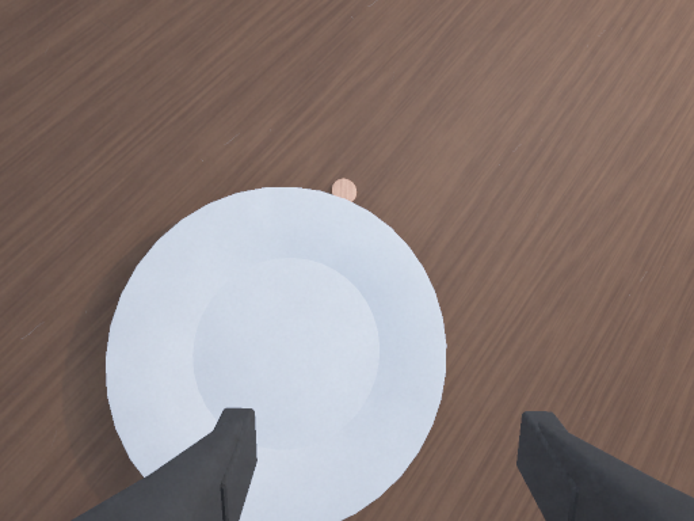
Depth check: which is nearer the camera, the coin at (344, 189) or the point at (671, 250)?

The coin at (344, 189)

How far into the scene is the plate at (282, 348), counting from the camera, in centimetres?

Around 31.6 centimeters

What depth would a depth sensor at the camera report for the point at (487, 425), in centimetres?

Around 36.0 centimeters

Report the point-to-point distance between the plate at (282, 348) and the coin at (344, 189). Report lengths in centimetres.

Around 13.1 centimeters

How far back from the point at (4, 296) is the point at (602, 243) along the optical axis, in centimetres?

Around 15.0 centimeters

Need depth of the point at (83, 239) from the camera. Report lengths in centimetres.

Around 29.1 centimeters

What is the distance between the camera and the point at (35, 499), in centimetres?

Around 26.4 centimeters

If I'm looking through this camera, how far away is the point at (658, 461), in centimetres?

Around 40.7 centimeters

